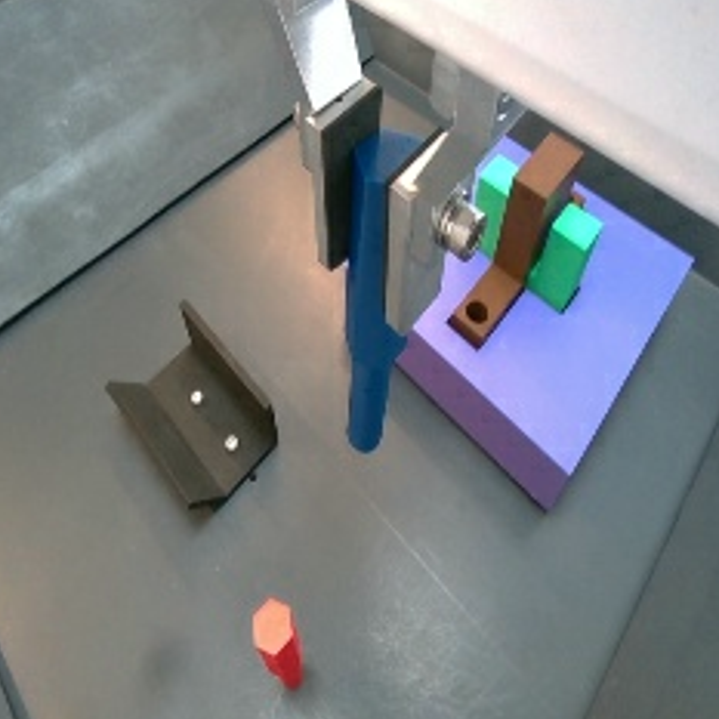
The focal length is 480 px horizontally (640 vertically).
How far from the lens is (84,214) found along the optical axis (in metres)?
0.502

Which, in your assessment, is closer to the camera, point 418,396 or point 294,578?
point 294,578

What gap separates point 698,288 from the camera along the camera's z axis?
1.661 ft

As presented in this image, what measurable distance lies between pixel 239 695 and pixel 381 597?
112 mm

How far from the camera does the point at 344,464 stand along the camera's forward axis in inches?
16.07

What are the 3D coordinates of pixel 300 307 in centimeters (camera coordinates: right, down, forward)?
(-5.9, -4.0, 48.7)

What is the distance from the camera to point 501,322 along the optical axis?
1.350ft

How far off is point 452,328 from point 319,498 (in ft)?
0.502

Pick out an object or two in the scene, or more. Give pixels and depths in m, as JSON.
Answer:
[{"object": "board", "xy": [556, 393], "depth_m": 0.379}]

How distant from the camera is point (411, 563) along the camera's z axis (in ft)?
1.217

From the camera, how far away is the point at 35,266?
479 mm

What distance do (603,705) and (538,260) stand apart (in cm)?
25.7

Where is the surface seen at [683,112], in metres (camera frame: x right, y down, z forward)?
(0.038, -0.022, 0.058)

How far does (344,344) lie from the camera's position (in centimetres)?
46.6

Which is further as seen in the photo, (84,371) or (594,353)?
(84,371)

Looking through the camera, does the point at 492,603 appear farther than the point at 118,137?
No

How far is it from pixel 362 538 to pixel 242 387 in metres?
0.134

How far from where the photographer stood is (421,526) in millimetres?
385
